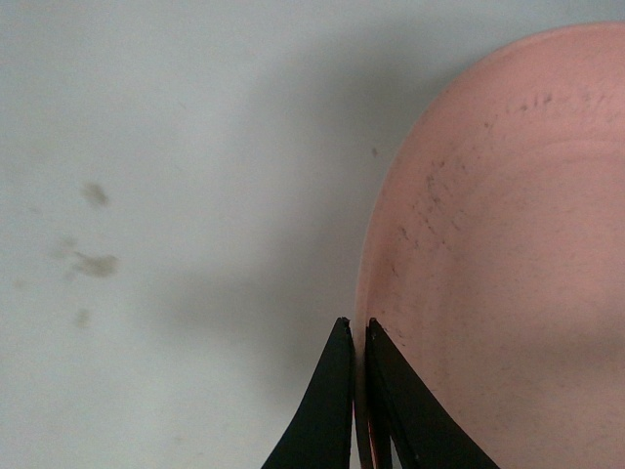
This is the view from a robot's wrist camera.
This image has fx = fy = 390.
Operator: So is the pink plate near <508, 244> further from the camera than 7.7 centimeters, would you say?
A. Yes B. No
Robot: A. Yes
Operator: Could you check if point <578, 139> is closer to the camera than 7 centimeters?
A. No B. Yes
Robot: A. No
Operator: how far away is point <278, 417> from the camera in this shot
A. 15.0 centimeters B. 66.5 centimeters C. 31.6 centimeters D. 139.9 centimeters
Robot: A. 15.0 centimeters
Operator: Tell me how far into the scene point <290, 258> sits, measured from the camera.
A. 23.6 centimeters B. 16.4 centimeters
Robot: B. 16.4 centimeters
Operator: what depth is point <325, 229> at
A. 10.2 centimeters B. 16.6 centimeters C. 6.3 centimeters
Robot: B. 16.6 centimeters
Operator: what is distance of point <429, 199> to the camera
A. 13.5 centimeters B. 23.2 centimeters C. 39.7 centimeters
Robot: A. 13.5 centimeters
